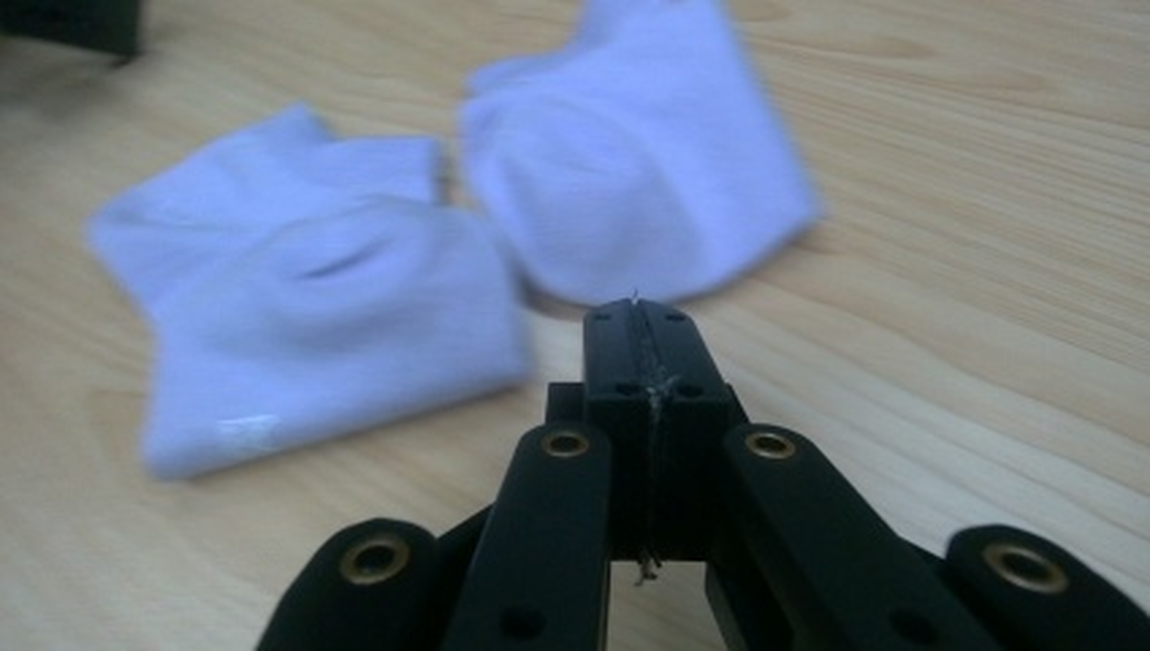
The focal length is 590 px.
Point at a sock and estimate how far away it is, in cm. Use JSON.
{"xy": [636, 174], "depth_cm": 15.2}
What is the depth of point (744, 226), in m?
0.153
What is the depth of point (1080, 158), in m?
0.172
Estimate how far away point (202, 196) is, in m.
0.173
